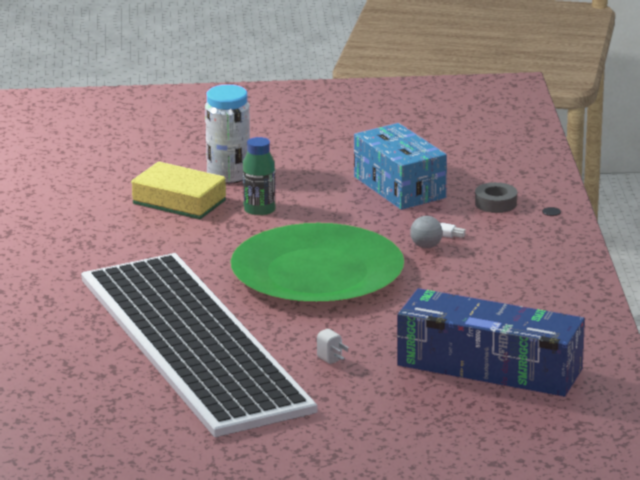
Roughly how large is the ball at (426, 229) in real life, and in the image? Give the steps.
True size ≈ 4.2 cm
Edges: (426, 216), (426, 248)
Apparent size = 248 - 216 = 32 px
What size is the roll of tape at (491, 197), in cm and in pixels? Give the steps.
True size ≈ 5.5 cm
Edges: (475, 197), (516, 197)
Apparent size = 516 - 475 = 41 px
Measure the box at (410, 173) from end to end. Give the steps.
True size ≈ 15.2 cm
Edges: (354, 136), (445, 196)
Apparent size = √((445 - 354)² + (196 - 136)²) = 109 px
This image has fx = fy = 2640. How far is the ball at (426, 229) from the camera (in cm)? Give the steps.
Distance from the camera = focal length · true size / apparent size = 2640 · 4.2 / 32 = 346.5 cm
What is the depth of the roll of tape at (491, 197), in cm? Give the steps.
Distance from the camera = focal length · true size / apparent size = 2640 · 5.5 / 41 = 354.1 cm
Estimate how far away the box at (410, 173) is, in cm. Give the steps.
Distance from the camera = focal length · true size / apparent size = 2640 · 15.2 / 109 = 368.1 cm
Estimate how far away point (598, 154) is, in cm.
476.3
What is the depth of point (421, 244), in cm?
344.5
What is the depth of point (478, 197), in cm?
356.2
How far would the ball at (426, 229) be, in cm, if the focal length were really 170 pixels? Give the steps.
Distance from the camera = focal length · true size / apparent size = 170 · 4.2 / 32 = 22.3 cm
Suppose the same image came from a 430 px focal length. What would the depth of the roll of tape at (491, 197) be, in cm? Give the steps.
Distance from the camera = focal length · true size / apparent size = 430 · 5.5 / 41 = 57.7 cm
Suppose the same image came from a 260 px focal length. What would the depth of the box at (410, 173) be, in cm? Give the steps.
Distance from the camera = focal length · true size / apparent size = 260 · 15.2 / 109 = 36.3 cm
